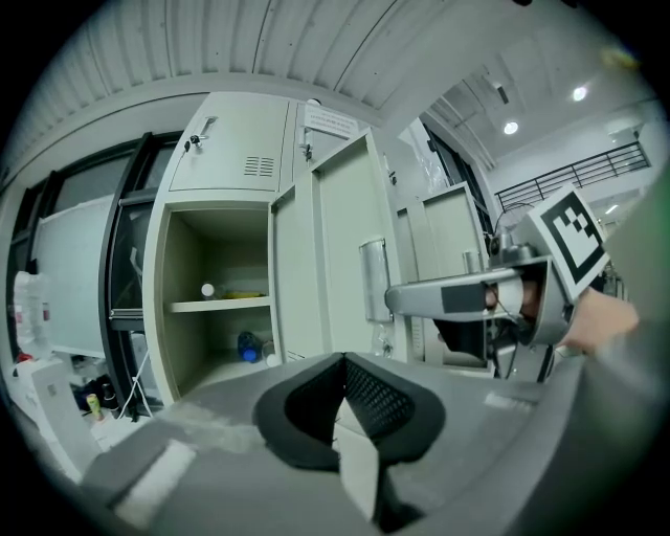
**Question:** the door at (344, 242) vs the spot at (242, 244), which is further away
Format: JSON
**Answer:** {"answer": "spot at (242, 244)"}

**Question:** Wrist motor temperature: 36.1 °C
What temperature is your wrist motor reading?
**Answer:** 36.1 °C

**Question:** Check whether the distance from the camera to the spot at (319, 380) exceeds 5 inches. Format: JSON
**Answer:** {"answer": false}

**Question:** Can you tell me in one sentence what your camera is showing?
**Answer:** I see an open metal locker with a few small items on its shelves, with my gripper in the foreground and another gripper device held up to the right.

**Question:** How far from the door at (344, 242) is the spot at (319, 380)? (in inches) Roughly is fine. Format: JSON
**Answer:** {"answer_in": 6}

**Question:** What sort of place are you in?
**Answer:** An indoor room with metal lockers

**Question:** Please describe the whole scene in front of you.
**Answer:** A pale metal cabinet stands ahead with one compartment open, showing a shelf and a few small items inside. Black gripper fingers are in the foreground, and a hand-held device with a black-and-white square marker is at the right. Dark-framed windows are on the left, and the ceiling on the right has bright lights.

